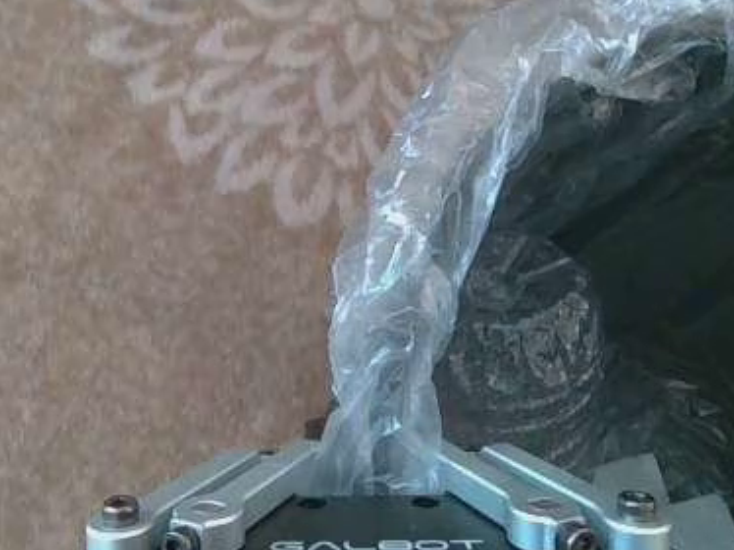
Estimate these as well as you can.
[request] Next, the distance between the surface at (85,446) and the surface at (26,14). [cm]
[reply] roughly 31.1 cm
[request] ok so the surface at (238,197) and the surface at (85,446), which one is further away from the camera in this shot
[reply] the surface at (238,197)
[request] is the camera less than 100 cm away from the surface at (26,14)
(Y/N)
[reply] Y
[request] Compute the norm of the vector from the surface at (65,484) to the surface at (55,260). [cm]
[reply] roughly 13.4 cm
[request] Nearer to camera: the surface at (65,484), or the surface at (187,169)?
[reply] the surface at (65,484)
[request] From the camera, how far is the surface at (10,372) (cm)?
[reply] roughly 42.2 cm
